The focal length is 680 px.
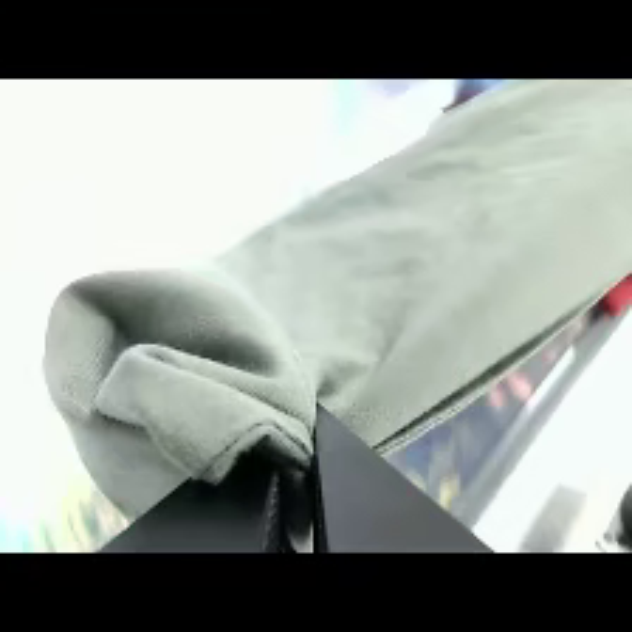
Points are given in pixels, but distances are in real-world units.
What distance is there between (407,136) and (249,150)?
0.663 ft

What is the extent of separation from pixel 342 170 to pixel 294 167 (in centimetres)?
5.7

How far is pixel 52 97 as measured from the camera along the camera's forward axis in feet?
1.877

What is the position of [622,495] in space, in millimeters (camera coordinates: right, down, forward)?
(345, 178, 715)

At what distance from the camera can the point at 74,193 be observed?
56.3 cm

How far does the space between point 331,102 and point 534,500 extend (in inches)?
18.20

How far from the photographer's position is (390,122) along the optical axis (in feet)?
2.457

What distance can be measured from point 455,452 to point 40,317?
0.405m

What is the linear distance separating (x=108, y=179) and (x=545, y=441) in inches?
20.25

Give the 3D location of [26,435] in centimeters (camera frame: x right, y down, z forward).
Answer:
(-19.7, 8.0, 49.9)

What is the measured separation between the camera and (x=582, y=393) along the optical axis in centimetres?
76.8

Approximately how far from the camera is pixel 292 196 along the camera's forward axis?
0.662 m

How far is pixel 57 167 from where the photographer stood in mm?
562

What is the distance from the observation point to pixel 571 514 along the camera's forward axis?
27.66 inches

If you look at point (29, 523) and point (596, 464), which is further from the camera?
point (596, 464)

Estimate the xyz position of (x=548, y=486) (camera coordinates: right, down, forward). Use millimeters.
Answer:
(264, 166, 704)

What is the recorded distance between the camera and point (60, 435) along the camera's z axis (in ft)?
1.672

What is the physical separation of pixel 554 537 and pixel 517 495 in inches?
2.22

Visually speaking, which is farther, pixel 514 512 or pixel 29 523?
pixel 514 512

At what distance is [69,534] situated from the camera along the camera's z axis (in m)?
0.491
